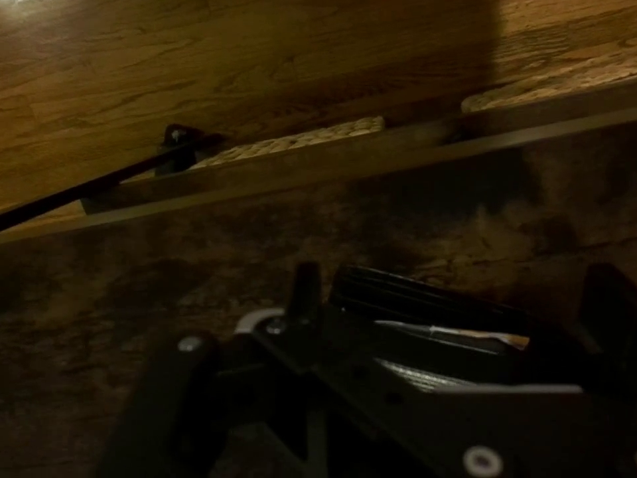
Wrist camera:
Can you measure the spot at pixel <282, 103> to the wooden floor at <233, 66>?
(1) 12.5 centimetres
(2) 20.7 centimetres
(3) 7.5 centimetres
1

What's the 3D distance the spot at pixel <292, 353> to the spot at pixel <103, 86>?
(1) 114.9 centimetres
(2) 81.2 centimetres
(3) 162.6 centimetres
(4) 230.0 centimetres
1

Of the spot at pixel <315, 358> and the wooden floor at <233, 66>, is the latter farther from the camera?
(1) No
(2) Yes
2

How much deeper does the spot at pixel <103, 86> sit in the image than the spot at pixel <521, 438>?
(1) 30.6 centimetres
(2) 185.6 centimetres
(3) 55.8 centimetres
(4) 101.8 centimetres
4

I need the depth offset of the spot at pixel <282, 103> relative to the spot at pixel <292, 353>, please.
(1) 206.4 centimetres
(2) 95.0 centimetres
2

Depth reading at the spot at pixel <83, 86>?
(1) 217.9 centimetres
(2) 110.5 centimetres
2

